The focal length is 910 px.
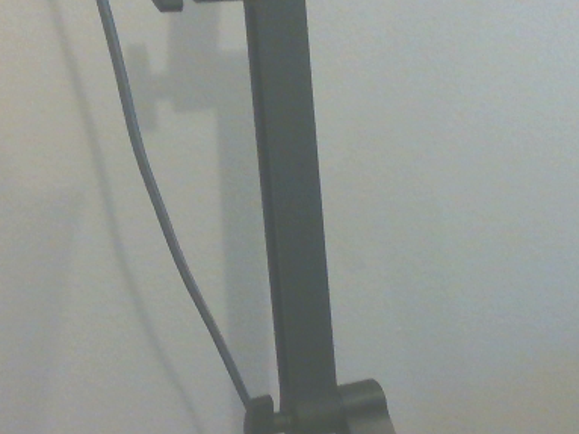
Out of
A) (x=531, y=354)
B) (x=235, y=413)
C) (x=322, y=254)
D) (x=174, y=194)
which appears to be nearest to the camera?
(x=322, y=254)

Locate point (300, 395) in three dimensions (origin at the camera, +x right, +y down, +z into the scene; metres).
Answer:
(0.006, 0.094, 0.476)

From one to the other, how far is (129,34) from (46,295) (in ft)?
0.558

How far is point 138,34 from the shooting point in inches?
21.06

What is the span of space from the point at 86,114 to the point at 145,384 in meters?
0.193

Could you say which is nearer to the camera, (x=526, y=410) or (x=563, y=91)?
(x=563, y=91)

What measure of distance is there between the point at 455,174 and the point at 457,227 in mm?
41

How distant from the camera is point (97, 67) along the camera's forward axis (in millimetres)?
535

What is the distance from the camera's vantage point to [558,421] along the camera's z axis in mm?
780

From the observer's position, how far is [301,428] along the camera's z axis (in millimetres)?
473

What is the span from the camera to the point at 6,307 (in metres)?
0.563

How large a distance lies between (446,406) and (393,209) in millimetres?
184

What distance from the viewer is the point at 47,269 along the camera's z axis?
0.564m

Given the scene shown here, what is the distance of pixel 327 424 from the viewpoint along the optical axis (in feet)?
1.568

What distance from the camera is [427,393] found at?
718 millimetres

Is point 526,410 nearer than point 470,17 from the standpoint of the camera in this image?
No

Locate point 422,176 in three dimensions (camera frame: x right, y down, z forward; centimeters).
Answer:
(9.3, -2.8, 64.7)

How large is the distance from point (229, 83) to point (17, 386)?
9.34 inches

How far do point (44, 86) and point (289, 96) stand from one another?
0.525 ft

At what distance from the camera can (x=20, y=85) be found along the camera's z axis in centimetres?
52.2

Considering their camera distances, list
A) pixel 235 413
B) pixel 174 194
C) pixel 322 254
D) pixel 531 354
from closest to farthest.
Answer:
1. pixel 322 254
2. pixel 174 194
3. pixel 235 413
4. pixel 531 354

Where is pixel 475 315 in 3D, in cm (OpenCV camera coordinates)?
(14.3, 7.6, 70.8)

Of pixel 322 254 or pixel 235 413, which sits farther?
pixel 235 413
